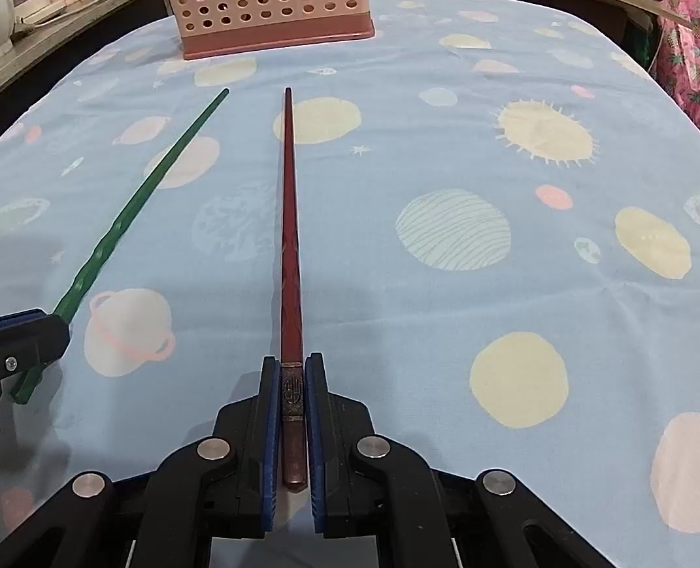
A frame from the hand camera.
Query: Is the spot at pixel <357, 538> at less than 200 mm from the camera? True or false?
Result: True
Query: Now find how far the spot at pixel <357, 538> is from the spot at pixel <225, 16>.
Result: About 382 mm
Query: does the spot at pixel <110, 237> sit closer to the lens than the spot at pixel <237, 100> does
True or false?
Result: True
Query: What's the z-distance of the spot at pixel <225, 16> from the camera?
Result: About 292 mm
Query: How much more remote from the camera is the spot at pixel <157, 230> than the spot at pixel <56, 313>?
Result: About 31 mm
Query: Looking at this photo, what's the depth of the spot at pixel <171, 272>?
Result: About 160 mm
